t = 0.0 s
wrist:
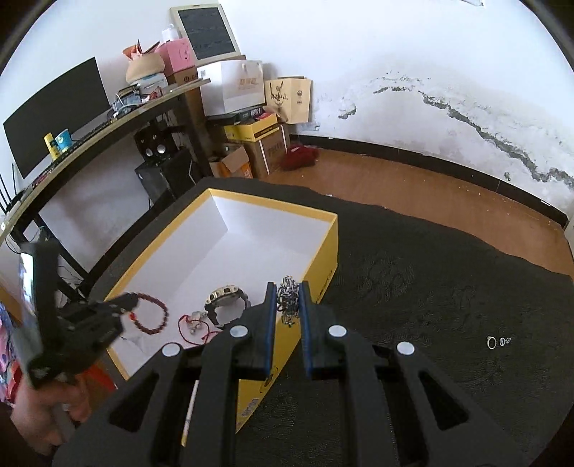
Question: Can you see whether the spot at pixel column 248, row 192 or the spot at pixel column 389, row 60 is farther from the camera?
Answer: The spot at pixel column 389, row 60

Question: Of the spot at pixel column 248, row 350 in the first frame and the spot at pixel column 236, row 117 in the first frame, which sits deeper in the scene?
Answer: The spot at pixel column 236, row 117 in the first frame

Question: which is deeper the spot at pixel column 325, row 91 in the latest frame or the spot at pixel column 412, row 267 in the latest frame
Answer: The spot at pixel column 325, row 91 in the latest frame

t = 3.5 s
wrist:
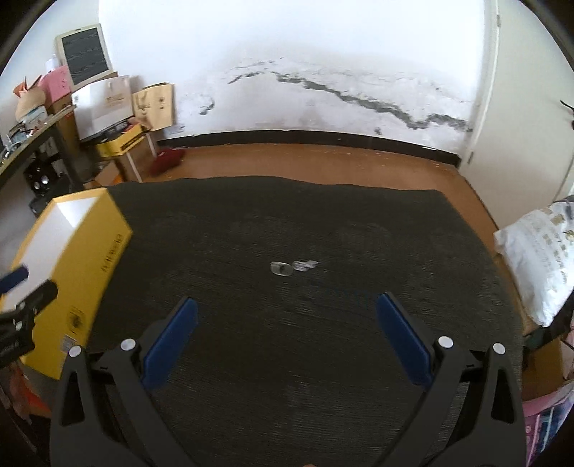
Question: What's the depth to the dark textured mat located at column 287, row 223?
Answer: 346mm

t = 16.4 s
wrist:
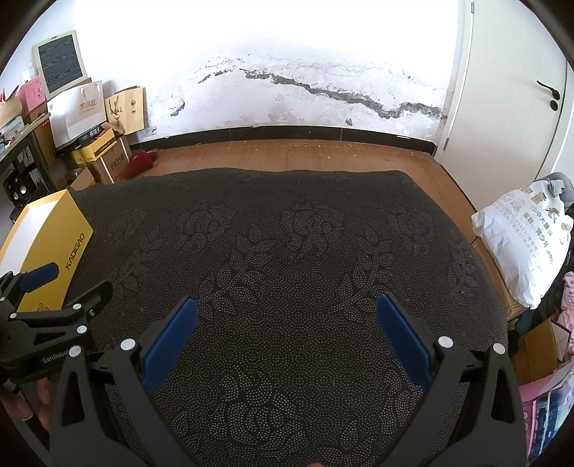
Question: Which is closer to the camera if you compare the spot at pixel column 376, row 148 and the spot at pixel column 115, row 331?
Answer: The spot at pixel column 115, row 331

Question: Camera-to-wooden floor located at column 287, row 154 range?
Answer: 1317mm

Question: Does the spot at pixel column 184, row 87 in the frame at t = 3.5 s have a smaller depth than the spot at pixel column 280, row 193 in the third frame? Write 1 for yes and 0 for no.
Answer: 0

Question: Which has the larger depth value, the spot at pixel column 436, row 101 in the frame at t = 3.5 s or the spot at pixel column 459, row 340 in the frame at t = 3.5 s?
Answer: The spot at pixel column 436, row 101 in the frame at t = 3.5 s

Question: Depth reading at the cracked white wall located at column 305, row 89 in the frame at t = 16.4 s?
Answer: 1196mm

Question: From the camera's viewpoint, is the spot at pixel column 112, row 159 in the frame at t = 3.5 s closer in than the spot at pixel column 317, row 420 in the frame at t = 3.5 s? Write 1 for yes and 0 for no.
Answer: 0

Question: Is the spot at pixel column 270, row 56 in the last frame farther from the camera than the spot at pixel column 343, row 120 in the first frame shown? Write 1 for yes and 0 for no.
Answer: 0

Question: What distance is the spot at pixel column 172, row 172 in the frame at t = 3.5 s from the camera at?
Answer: 1317mm

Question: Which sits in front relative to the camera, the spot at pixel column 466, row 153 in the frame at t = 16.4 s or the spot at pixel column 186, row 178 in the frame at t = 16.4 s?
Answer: The spot at pixel column 186, row 178 in the frame at t = 16.4 s

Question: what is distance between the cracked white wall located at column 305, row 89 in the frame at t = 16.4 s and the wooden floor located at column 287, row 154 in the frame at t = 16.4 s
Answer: 460mm

